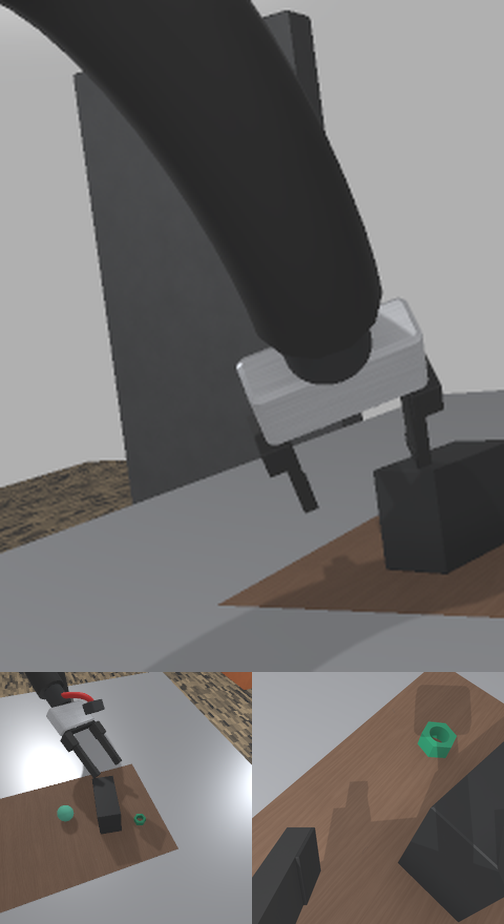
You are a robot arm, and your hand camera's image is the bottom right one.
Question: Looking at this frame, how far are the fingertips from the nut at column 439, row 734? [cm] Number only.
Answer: 15.6

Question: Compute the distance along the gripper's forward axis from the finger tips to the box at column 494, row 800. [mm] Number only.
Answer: 30

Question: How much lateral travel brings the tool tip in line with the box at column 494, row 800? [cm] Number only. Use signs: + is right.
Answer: +4.1

